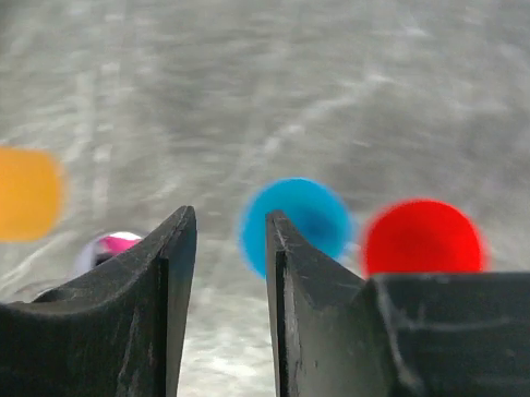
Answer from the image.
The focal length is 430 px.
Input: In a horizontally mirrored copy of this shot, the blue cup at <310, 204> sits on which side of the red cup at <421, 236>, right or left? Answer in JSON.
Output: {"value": "right"}
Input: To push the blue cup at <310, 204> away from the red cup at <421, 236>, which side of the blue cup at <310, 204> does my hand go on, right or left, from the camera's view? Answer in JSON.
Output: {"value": "right"}
